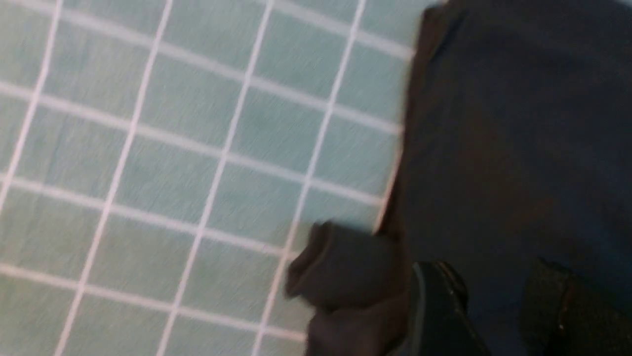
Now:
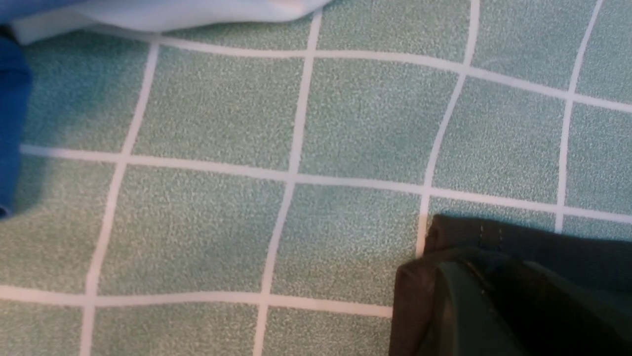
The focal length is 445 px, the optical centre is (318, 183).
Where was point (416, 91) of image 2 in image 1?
out of view
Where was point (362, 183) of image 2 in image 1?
out of view
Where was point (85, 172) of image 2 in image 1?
out of view
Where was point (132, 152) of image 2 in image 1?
out of view
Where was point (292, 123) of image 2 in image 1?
out of view
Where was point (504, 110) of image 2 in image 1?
out of view
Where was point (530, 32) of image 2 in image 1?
out of view
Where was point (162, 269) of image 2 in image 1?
out of view
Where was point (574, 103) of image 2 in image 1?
out of view
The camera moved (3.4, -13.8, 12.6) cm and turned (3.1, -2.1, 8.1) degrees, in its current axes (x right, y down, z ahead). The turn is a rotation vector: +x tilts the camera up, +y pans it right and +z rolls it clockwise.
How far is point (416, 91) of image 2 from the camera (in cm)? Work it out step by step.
Match in image 1: out of view, so can't triangulate
Estimated depth ≈ 14.1 cm
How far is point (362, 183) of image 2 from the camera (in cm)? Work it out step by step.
Match in image 1: out of view, so can't triangulate
Estimated depth ≈ 13.7 cm
